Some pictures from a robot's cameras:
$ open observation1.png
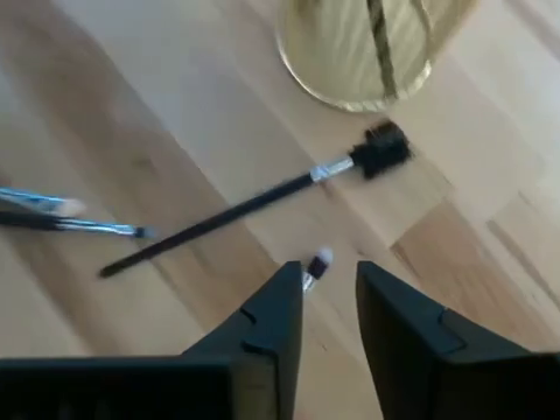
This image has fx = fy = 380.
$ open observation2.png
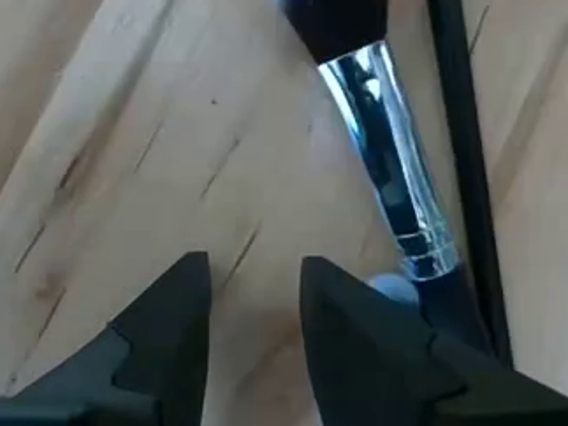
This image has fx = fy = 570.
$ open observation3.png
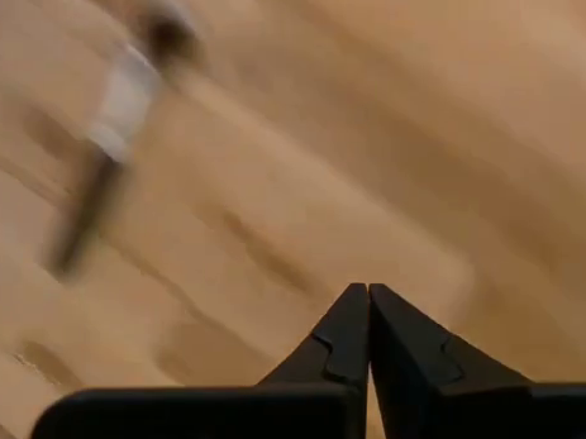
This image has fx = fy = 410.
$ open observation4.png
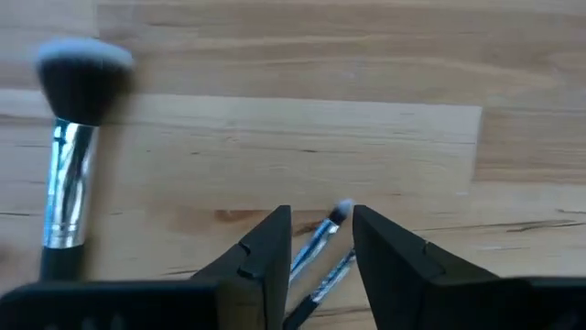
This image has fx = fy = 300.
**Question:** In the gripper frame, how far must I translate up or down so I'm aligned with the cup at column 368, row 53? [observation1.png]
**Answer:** 6.3 cm up

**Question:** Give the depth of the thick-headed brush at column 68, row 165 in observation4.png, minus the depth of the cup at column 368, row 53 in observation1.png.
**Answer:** -7.4 cm

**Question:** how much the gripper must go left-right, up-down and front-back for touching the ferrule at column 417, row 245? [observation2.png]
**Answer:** 2.6 cm right, 1.2 cm up and 0.7 cm back

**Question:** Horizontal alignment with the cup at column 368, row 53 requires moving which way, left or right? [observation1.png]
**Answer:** right

